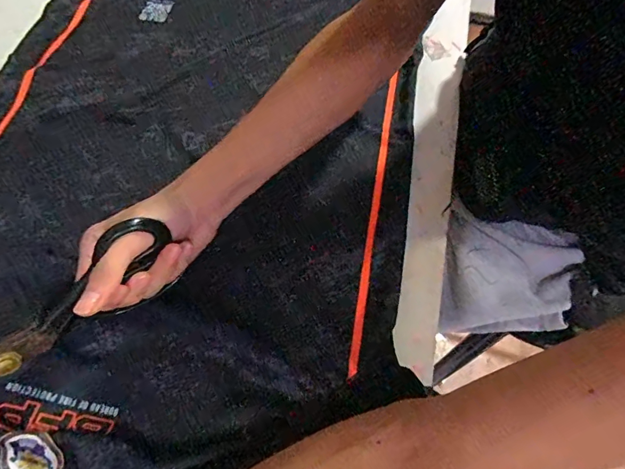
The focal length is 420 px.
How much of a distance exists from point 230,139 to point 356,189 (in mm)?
140

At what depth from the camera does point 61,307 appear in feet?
1.181

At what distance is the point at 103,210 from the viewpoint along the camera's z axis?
426 millimetres

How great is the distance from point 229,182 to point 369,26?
0.183 meters

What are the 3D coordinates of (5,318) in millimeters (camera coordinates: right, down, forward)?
(-261, 72, 358)

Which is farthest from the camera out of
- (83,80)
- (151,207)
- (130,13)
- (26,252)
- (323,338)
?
(130,13)

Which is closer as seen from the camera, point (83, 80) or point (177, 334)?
point (177, 334)

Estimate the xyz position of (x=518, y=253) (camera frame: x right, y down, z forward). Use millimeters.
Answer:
(225, 21, 460)

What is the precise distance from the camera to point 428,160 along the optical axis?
43.9 centimetres

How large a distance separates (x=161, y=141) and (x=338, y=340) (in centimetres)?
29.1

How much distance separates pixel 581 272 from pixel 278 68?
417mm

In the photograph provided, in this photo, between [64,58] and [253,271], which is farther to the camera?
[64,58]

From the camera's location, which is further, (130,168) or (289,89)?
(130,168)

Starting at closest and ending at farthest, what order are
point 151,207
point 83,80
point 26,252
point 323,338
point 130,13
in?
point 151,207, point 323,338, point 26,252, point 83,80, point 130,13

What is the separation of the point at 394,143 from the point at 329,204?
0.100 metres

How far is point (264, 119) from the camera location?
36.5cm

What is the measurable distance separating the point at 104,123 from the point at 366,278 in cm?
34.0

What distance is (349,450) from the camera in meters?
0.264

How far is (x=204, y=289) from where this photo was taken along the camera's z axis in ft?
1.244

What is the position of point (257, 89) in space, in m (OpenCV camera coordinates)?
(-0.066, -0.173, 0.504)

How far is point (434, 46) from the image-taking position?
522mm

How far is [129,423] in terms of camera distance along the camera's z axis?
0.323m

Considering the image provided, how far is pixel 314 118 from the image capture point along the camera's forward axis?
38.3 cm
